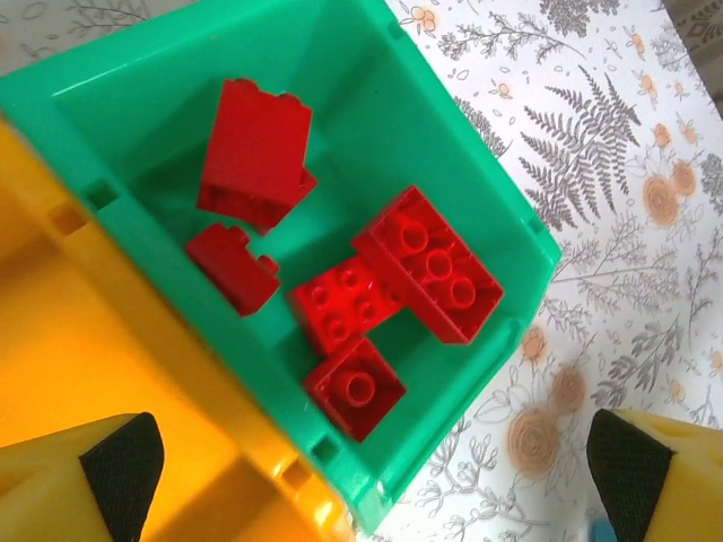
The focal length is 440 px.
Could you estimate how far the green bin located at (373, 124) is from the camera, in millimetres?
Approx. 185 mm.
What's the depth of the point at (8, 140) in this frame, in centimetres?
Approx. 10.4 cm.
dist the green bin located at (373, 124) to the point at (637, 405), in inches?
Approx. 10.1 in.
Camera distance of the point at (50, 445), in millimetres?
Approx. 75 mm.
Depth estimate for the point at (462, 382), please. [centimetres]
Approx. 18.4 cm.
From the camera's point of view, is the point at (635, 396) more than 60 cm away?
No.
